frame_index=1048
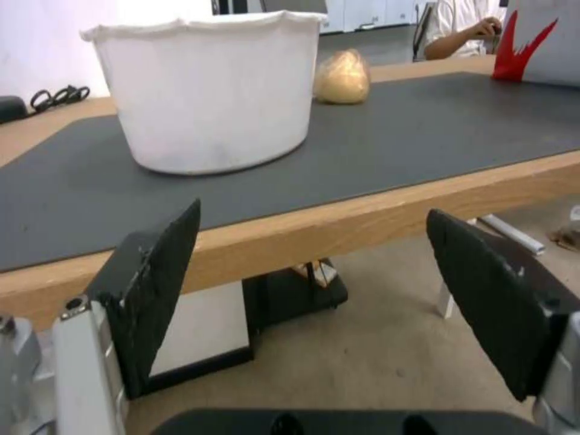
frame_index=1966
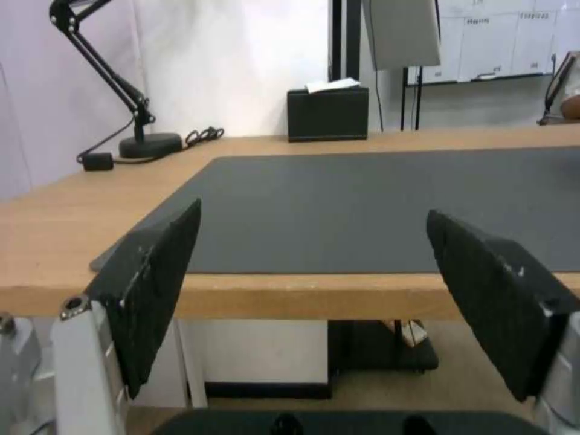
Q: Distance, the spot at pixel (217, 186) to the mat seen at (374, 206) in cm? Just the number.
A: 24.8
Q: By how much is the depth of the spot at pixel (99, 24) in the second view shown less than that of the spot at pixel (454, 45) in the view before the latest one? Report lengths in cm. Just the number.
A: 100.2
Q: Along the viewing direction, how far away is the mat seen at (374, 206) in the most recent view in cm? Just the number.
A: 38.3
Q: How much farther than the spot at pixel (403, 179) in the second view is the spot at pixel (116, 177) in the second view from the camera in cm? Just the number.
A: 8.8
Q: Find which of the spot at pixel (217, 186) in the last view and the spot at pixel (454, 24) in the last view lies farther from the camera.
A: spot at pixel (454, 24) in the last view
